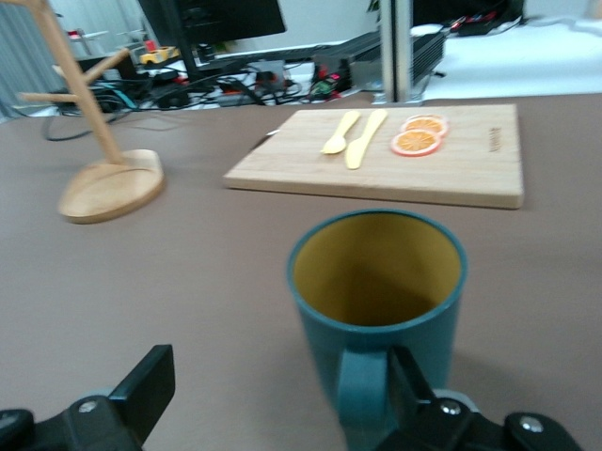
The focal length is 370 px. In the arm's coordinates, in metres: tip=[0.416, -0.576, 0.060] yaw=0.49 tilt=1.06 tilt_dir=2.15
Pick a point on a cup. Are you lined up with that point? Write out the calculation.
Cup: pixel (414, 343)
Going straight down, the gripper lands at: (305, 438)
Gap right in the image ≈ 0.058 m
Gap up in the image ≈ -0.005 m, after correcting for the viewing angle (in raw pixels, the point is above the landing spot)
Image right, in the arm's axes = (cos(yaw), sin(yaw)) = (cos(0.49), sin(0.49)) = (0.882, 0.471)
Image up, in the arm's axes = (-sin(yaw), cos(yaw)) = (-0.471, 0.882)
Move = gap right × image right + gap up × image up = 0.058 × (0.882, 0.471) + (-0.005) × (-0.471, 0.882) = (0.054, 0.023) m
Goal = tip + move = (0.416, -0.576) + (0.054, 0.023) = (0.470, -0.553) m
Distance to move = √(0.054² + 0.023²) = 0.059 m
Lined up (within 0.02 m)? 0.059 ≥ 0.02, so no
